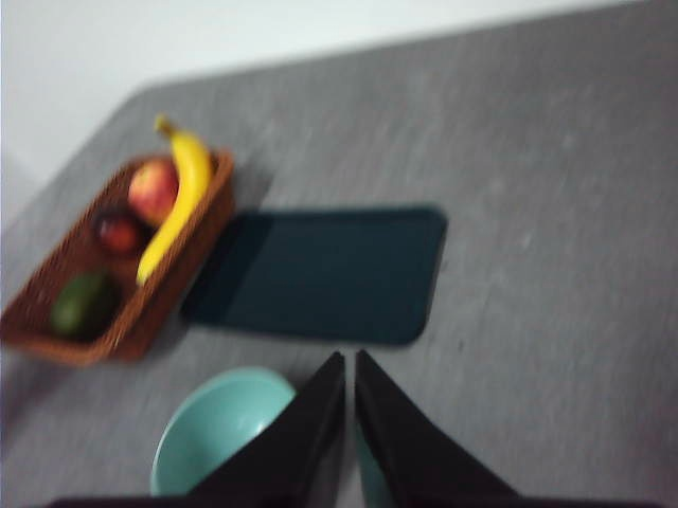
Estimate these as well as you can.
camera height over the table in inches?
13.9 inches
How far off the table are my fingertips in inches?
9.7 inches
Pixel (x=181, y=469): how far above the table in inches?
1.4 inches
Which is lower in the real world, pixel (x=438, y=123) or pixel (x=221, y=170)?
Pixel (x=438, y=123)
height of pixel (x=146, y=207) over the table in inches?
2.2 inches
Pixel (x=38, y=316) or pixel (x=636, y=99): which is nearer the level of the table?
Pixel (x=636, y=99)
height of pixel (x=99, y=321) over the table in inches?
0.9 inches
